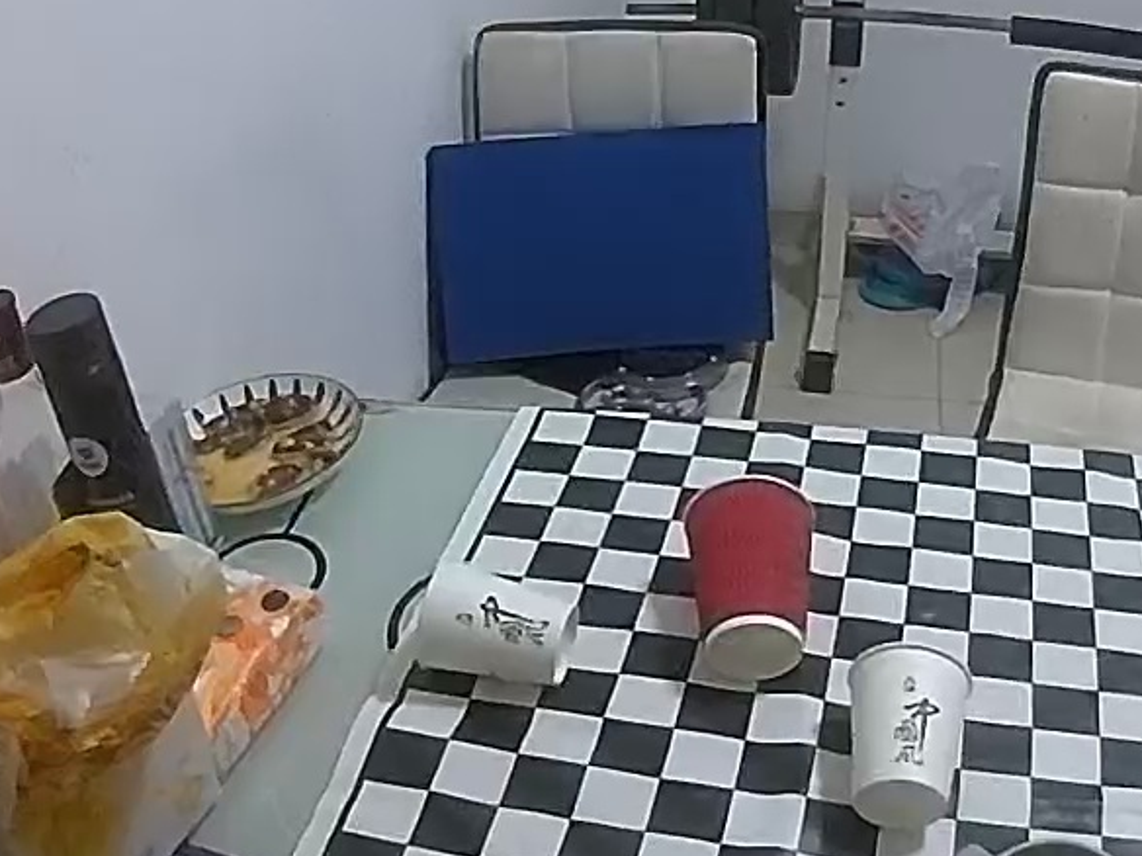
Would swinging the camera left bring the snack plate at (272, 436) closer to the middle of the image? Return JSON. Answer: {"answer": "yes"}
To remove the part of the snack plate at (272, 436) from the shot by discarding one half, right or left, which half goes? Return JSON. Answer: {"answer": "left"}
